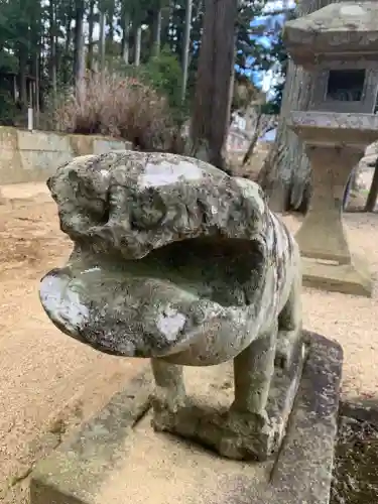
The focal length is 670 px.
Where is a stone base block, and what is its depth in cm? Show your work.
Location: (339, 276)
Endpoints: (303, 271), (372, 281)
Apparent span = √((372 − 303)² + (281 − 271)²) = 70 px
Actual span ≈ 44.1 cm
Depth = focal length × actual span ÷ apparent span = 670 × 44.1 ÷ 70 = 422.1 cm
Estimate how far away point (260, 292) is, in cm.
193.7
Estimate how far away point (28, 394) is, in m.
2.731
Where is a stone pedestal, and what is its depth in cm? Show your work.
Location: (330, 226)
Endpoints: (326, 145), (334, 290)
Apparent span = √((334 − 326)² + (290 − 145)²) = 145 px
Actual span ≈ 96.0 cm
Depth = focal length × actual span ÷ apparent span = 670 × 96.0 ÷ 145 = 443.6 cm
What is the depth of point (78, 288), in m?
1.882
